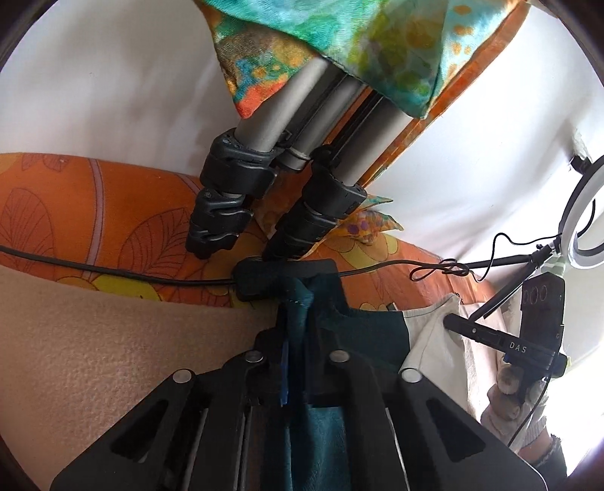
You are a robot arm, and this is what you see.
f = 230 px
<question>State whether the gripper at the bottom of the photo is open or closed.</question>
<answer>Mostly closed</answer>
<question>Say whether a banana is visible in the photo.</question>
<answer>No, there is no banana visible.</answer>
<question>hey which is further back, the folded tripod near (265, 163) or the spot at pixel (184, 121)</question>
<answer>The spot at pixel (184, 121).</answer>
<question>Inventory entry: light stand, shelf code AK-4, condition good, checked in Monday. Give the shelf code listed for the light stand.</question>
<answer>AK-4</answer>
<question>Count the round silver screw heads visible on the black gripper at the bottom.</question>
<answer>There are four round silver screw heads.</answer>
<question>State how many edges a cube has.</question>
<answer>A cube has twelve edges.</answer>
